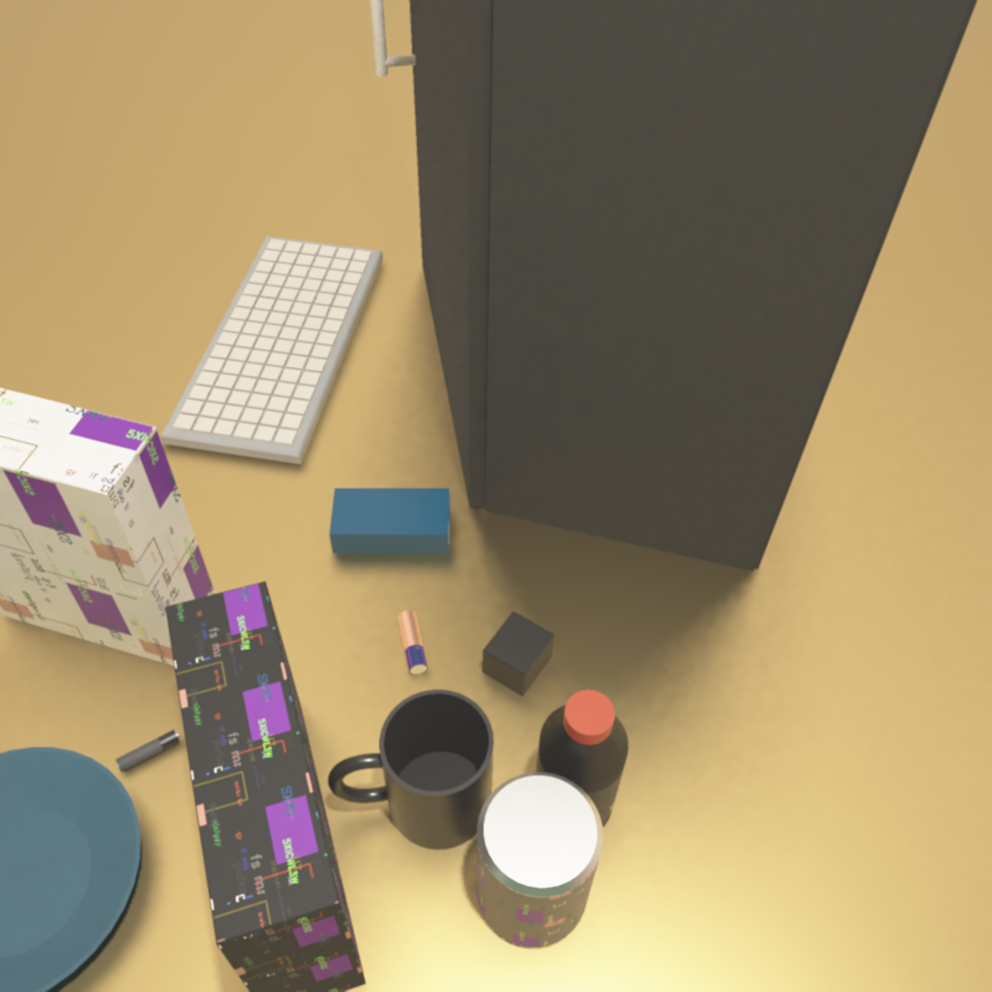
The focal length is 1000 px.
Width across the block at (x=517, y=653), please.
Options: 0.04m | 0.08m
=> 0.04m
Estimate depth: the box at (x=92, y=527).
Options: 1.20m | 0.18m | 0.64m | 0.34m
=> 0.64m
